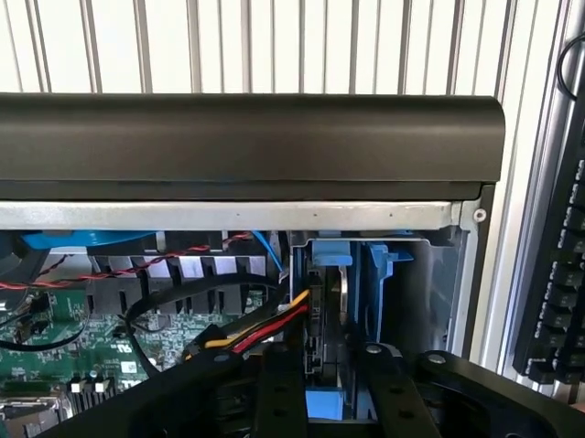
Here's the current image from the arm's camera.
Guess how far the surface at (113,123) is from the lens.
about 5 inches
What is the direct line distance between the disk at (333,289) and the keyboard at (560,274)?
about 10 inches
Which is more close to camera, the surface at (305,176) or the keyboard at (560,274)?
the surface at (305,176)
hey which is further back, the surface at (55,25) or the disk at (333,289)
the surface at (55,25)
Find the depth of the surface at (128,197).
about 5 inches
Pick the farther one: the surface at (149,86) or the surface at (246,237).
the surface at (149,86)
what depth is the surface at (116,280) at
about 9 inches
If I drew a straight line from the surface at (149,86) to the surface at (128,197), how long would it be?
about 8 inches
